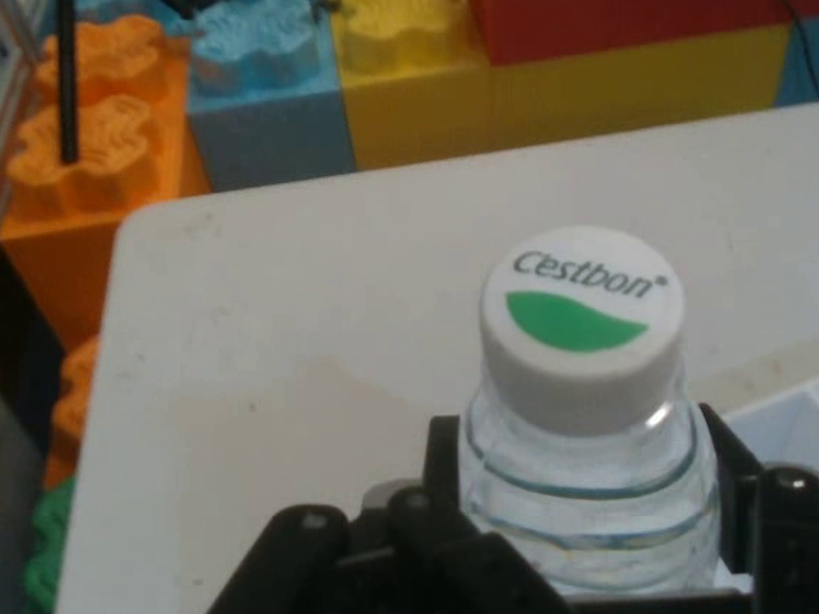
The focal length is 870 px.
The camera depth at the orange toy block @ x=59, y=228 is 729 millimetres.
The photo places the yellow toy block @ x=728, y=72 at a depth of 865 millimetres.
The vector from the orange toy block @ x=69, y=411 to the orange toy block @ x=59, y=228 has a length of 152 millimetres.
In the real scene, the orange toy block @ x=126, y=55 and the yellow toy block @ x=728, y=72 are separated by 584 millimetres, point to point.
